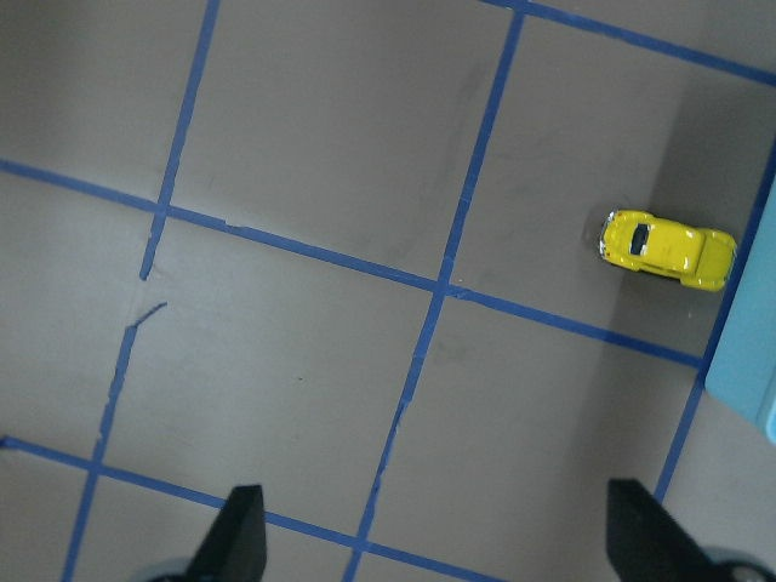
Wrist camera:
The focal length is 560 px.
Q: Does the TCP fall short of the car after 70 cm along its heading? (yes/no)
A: No
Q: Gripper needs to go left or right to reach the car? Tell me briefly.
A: I'd say right.
